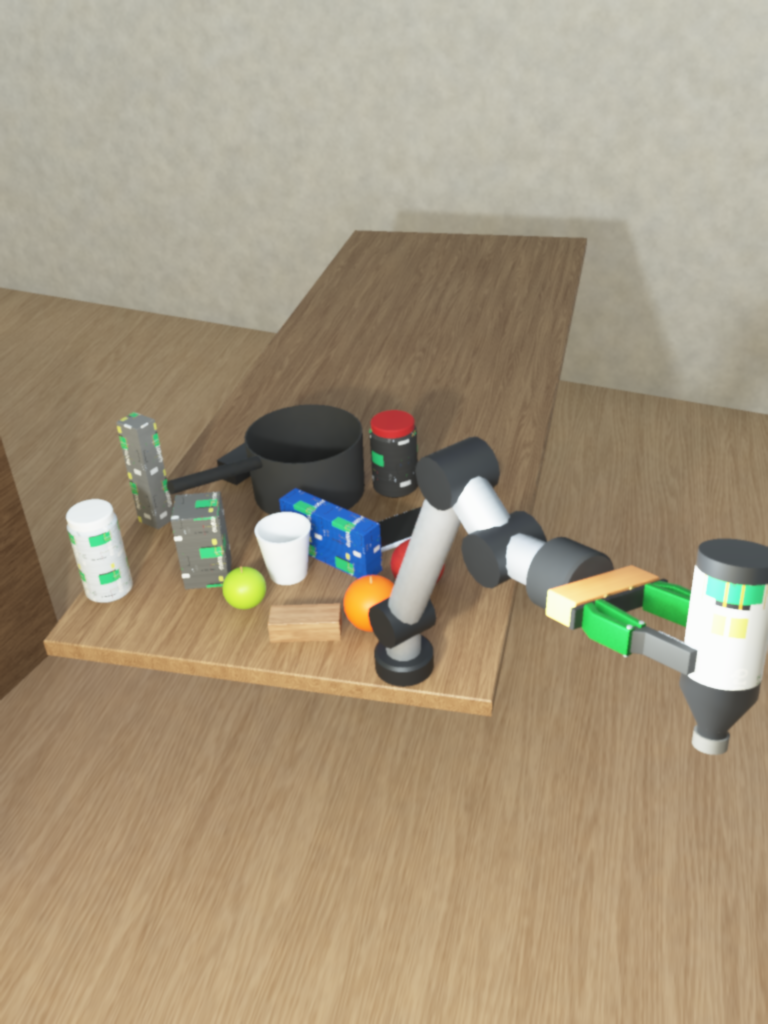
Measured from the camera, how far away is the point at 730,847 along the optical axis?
2.130 metres

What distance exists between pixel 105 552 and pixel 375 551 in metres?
0.399

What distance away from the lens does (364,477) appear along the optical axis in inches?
69.85

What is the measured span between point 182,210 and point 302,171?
65.3 cm

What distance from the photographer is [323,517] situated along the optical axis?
1520 millimetres

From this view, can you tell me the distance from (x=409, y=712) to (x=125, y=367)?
2.341 m

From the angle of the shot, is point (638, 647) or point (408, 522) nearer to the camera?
point (638, 647)

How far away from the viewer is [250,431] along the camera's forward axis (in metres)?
1.711

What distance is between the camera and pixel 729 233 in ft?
10.978

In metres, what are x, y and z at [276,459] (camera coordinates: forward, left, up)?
(1.797, 0.194, 0.095)

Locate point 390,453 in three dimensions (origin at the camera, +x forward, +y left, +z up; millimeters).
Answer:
(1658, -11, 97)

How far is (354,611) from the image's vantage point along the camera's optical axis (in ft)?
4.583

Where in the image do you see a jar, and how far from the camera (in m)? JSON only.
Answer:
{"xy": [99, 550], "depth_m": 1.458}

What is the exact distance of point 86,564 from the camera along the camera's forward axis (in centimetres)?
147.2

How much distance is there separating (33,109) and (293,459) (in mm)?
3316

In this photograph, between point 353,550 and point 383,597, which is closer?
point 383,597

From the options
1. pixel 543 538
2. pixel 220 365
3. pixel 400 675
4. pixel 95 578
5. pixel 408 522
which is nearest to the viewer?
pixel 543 538

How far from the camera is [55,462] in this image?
141.32 inches
